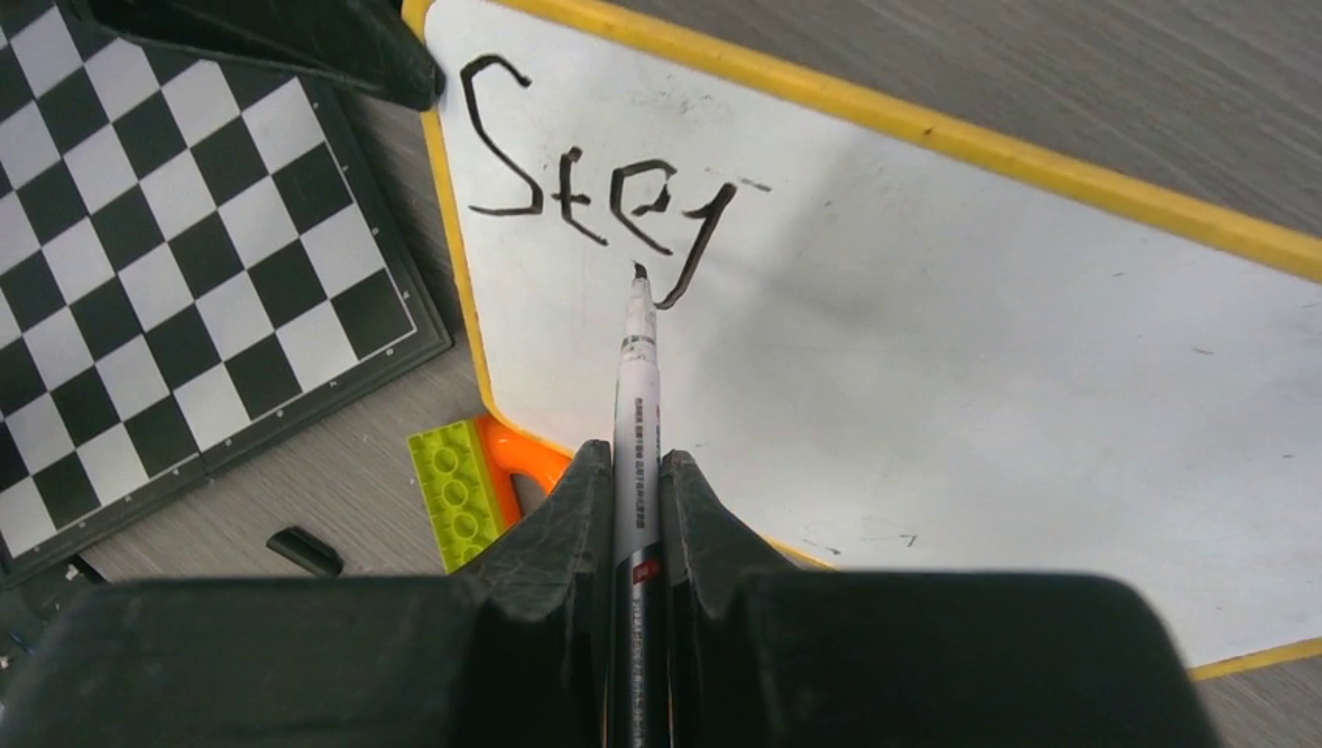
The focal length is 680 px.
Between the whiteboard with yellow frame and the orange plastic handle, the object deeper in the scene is the orange plastic handle.
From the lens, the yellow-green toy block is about 32 cm away.
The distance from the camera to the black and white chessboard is 35 cm.
